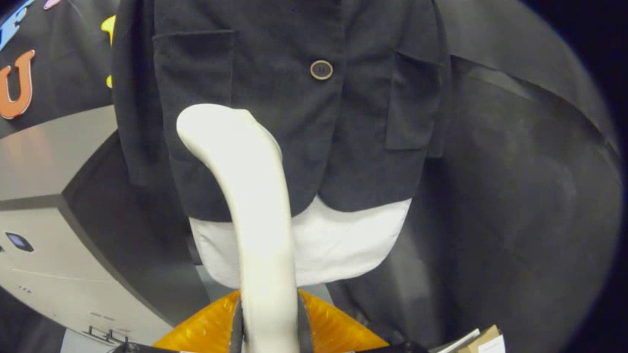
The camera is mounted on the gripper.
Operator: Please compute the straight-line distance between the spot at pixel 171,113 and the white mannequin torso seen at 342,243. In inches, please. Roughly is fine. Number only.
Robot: 12
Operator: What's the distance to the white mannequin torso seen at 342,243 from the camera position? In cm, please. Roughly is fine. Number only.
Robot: 35
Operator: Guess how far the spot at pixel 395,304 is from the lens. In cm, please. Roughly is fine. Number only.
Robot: 76
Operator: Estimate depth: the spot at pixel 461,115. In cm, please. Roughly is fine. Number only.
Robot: 48
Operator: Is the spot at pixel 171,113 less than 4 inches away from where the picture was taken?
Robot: No.
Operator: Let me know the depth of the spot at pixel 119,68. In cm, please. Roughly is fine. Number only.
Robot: 18
